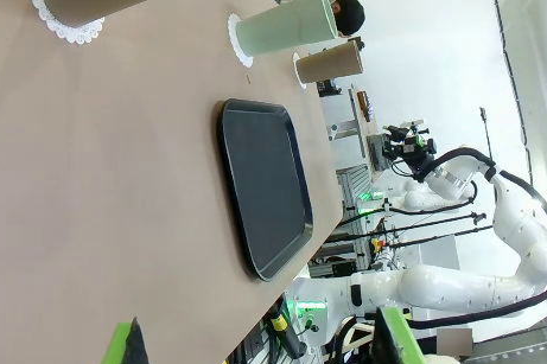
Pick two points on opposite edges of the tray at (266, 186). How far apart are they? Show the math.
Real span ≈ 26.9 cm
Edges: (247, 101), (284, 265)
Apparent span = √((284 − 247)² + (265 − 101)²) = 168 px
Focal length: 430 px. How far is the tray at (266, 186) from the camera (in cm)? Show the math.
Depth = focal length × real span / apparent span = 430 × 26.9 / 168 = 68.9 cm
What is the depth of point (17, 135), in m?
0.259
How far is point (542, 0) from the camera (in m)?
3.045
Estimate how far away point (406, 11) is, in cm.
283.1
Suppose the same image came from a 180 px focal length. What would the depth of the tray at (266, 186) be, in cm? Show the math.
Depth = focal length × real span / apparent span = 180 × 26.9 / 168 = 28.8 cm
